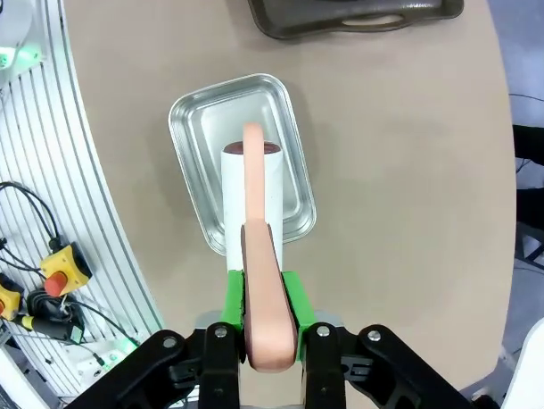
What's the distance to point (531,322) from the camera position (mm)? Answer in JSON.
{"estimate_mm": 1559}
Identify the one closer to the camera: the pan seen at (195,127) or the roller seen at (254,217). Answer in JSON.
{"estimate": "roller"}
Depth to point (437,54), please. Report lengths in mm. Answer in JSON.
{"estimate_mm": 370}
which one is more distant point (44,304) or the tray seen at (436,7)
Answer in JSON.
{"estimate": "point (44,304)"}
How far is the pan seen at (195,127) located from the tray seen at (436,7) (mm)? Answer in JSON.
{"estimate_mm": 361}
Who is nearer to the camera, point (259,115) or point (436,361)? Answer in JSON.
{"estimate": "point (259,115)"}
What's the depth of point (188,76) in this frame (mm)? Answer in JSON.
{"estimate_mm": 362}
